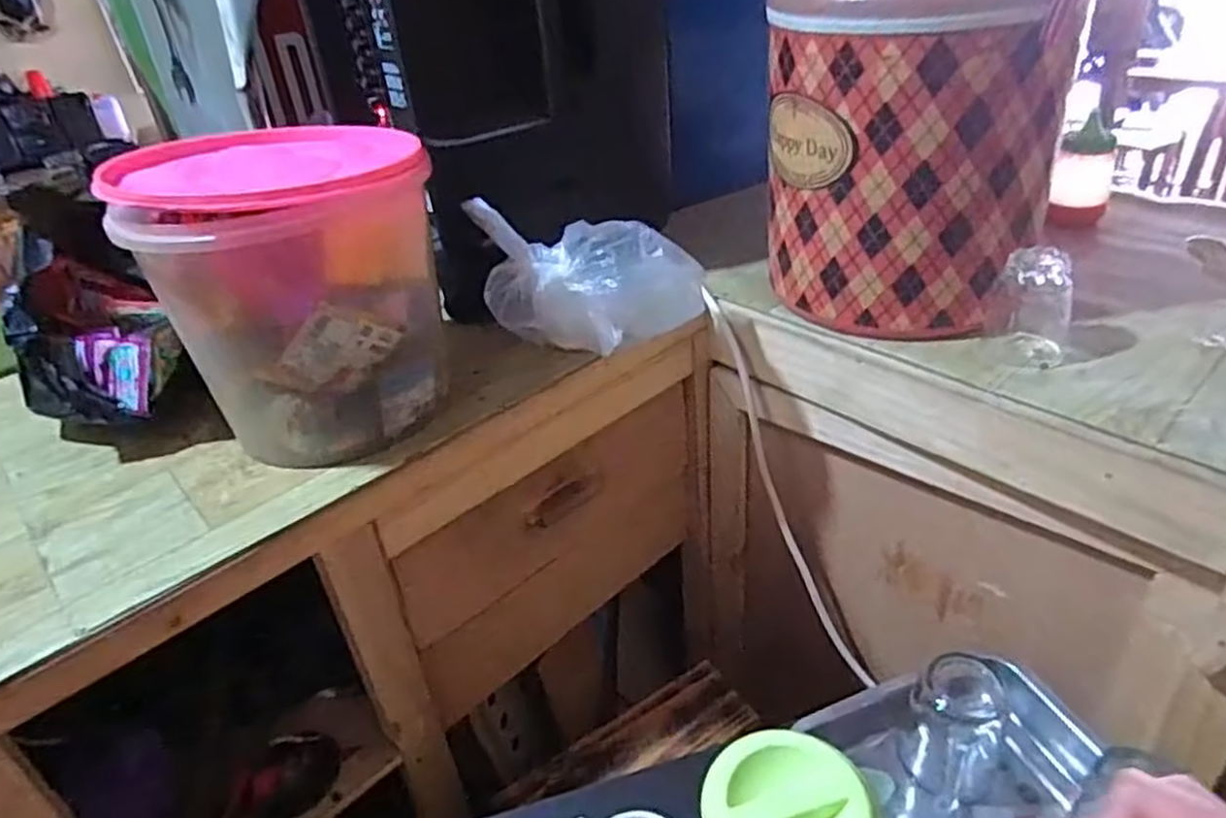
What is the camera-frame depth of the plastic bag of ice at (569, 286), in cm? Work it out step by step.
Edges: (490, 272), (707, 304)
Physical size across the line of sight ≈ 22.0 cm
Apparent size = √((707 - 490)² + (304 - 272)²) = 219 px
Focal length ≈ 770 px
Depth = focal length × physical size / apparent size = 770 × 22.0 / 219 = 77.4 cm
